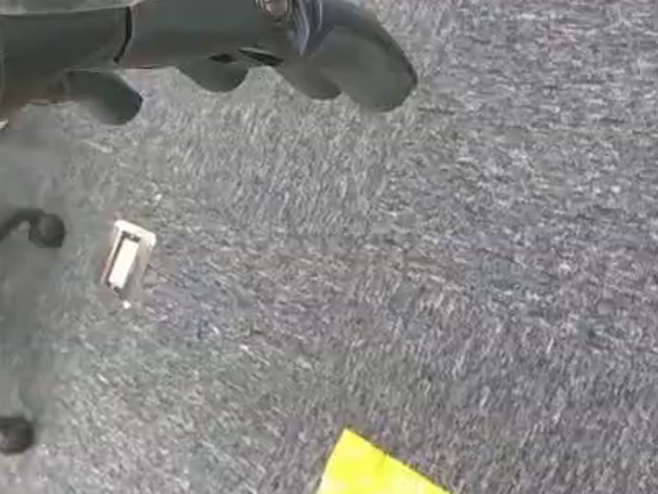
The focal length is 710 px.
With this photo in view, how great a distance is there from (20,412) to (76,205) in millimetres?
344

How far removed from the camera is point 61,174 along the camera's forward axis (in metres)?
1.15

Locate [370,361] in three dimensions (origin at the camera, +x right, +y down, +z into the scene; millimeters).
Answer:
(37, 111, 681)

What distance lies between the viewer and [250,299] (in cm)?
80.3

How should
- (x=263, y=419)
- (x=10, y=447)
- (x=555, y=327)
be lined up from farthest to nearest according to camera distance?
(x=10, y=447) → (x=263, y=419) → (x=555, y=327)

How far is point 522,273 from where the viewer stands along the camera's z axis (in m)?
0.61

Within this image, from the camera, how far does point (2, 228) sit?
3.494 ft

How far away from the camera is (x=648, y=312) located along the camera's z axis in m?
0.55

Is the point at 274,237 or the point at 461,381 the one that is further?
the point at 274,237

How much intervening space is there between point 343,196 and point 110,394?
1.428 ft

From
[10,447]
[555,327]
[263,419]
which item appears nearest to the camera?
[555,327]

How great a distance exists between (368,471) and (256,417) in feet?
0.51

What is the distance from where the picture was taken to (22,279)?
3.743 ft

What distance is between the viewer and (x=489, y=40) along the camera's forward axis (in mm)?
694

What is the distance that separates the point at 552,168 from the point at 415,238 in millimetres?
134

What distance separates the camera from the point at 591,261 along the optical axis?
582 millimetres

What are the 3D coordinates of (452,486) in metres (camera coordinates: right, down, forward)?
(0.101, 0.202, 0.597)

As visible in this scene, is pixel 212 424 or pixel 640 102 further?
pixel 212 424

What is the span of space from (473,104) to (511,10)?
3.61 inches

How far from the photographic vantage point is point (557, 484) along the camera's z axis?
55.0 centimetres

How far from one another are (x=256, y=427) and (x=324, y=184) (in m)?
0.27

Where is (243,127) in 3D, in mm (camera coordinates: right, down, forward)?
(-109, -149, 883)

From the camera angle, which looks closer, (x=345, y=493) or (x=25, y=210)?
(x=345, y=493)
